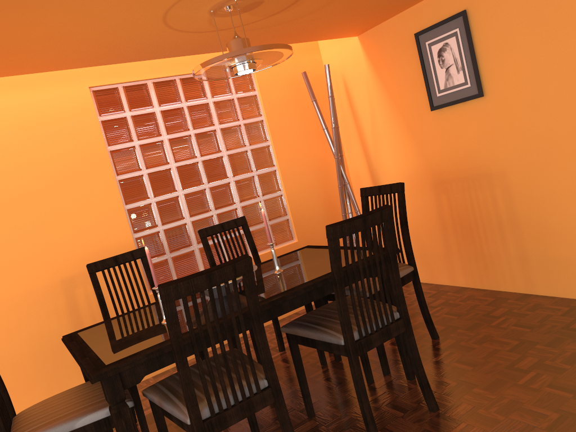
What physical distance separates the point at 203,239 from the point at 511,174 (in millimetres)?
1662

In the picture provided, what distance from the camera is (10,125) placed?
262 cm

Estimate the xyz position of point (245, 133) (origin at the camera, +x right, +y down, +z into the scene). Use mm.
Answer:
(-285, -556, 3344)

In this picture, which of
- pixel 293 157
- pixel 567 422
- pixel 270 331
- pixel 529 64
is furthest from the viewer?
pixel 293 157

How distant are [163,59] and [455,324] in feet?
7.48

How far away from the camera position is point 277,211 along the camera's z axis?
3454mm

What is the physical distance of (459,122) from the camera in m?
2.82

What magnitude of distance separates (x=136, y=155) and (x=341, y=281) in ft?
5.87

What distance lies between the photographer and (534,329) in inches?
90.8

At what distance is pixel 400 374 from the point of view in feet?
7.24

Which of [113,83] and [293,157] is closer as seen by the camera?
[113,83]

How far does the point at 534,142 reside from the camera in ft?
8.16

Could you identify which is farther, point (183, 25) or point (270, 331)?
point (270, 331)

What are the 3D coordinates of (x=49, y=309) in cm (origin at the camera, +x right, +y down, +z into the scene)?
(-129, 50, 269)

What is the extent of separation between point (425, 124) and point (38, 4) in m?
2.18

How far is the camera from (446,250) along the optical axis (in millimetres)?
3165

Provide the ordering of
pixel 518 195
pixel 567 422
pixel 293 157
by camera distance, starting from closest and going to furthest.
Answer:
pixel 567 422
pixel 518 195
pixel 293 157

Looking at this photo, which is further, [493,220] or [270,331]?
[270,331]

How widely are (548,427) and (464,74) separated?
181 cm

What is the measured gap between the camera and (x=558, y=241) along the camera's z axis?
252 centimetres

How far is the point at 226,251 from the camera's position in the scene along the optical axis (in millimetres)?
2678

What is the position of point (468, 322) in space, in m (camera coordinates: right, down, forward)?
(0.93, 0.55, 2.58)

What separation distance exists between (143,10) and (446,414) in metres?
1.87
